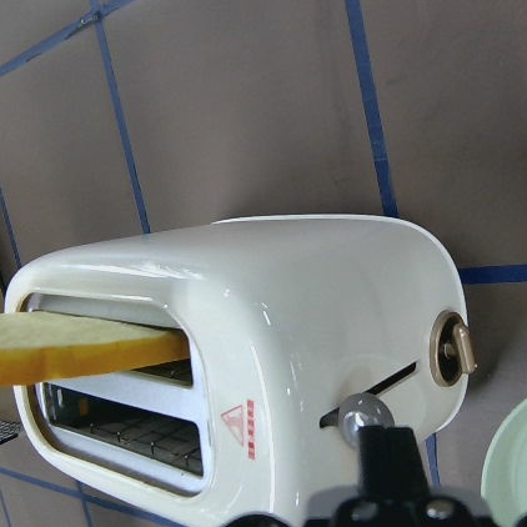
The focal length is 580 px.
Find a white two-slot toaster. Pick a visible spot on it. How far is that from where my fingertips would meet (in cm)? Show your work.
Where the fingertips would meet: pixel (384, 461), depth ≈ 16.0 cm
White two-slot toaster: pixel (302, 314), depth ≈ 22.6 cm
Ahead = object depth − fingertip depth = 22.6 − 16.0 = 6.6 cm
Right of the fingertips ≈ -2.7 cm
Down from the fingertips ≈ -3.4 cm
Straight-line distance = √(ahead² + right² + down²) = √(6.6² + (-2.7)² + (-3.4)²) = 7.9 cm
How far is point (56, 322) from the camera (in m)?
0.266
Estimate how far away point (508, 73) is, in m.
0.302
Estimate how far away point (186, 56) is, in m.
0.430
